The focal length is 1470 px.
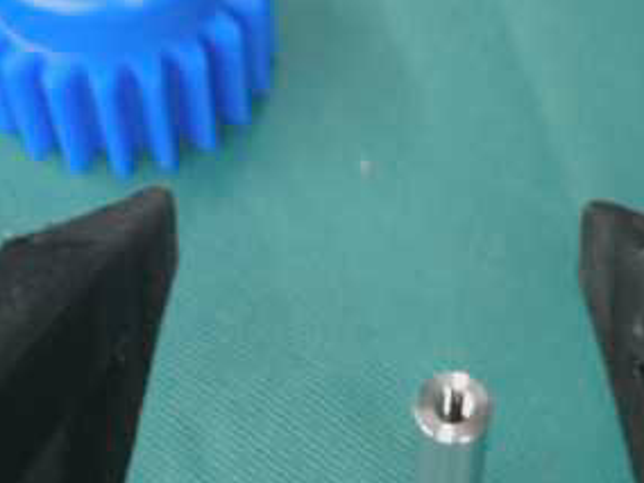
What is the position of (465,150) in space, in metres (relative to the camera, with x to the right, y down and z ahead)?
(0.030, -0.019, 0.307)

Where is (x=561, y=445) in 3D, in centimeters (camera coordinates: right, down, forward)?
(4.3, 3.7, 26.8)

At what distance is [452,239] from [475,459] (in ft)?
0.264

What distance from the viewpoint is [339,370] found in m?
0.278

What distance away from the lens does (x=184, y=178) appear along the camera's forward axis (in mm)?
305

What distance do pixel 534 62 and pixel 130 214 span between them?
0.191m

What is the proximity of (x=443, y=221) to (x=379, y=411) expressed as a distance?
0.045 m

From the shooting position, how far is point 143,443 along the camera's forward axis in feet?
0.890

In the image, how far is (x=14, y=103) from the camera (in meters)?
0.292

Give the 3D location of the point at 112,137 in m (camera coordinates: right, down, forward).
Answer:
(-0.041, -0.021, 0.293)

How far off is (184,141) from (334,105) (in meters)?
0.033

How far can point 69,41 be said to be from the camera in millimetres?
281

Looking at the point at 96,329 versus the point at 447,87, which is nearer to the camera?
the point at 96,329

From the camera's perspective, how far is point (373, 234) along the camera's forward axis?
0.296m

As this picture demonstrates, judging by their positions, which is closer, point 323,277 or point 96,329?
point 96,329

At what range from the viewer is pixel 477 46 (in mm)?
323

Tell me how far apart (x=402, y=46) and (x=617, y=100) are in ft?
0.159

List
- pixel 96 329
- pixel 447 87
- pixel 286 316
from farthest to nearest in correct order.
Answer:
pixel 447 87 → pixel 286 316 → pixel 96 329

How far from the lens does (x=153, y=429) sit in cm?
27.3

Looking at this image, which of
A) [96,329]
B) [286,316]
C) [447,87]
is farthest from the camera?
[447,87]

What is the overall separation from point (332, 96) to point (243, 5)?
0.111ft

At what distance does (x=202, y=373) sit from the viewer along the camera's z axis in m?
0.279
